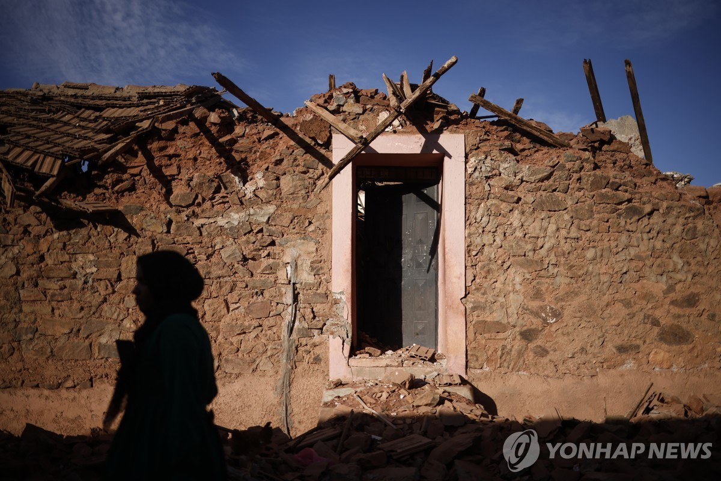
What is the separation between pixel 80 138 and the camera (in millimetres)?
5418

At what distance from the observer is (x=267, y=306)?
534 cm

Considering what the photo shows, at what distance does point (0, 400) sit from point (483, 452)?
4958 millimetres

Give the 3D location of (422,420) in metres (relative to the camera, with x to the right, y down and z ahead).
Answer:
(0.56, 1.64, 4.48)

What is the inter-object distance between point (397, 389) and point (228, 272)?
7.19 feet

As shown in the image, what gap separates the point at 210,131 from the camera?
5504 millimetres

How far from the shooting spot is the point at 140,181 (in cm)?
543

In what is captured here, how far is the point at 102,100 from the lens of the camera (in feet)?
20.2

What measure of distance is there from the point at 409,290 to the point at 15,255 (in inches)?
172

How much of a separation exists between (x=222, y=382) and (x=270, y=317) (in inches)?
33.7

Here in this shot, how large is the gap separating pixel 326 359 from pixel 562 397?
2.58 meters

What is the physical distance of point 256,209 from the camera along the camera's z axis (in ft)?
17.9

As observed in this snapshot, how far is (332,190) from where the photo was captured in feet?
18.0

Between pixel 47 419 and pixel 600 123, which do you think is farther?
pixel 600 123

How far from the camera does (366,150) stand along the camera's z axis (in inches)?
217

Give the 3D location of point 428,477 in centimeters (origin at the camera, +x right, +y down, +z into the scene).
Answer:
(51, 178, 368)

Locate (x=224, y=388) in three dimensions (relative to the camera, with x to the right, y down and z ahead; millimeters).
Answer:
(-1462, 1591, 5273)

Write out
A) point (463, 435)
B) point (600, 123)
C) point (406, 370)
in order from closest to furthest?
point (463, 435) → point (406, 370) → point (600, 123)

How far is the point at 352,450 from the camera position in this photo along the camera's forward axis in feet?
13.0

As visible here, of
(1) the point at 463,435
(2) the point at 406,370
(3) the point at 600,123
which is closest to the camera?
(1) the point at 463,435

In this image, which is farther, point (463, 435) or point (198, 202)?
point (198, 202)

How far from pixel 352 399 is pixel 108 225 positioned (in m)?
3.21

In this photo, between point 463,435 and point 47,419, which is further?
point 47,419
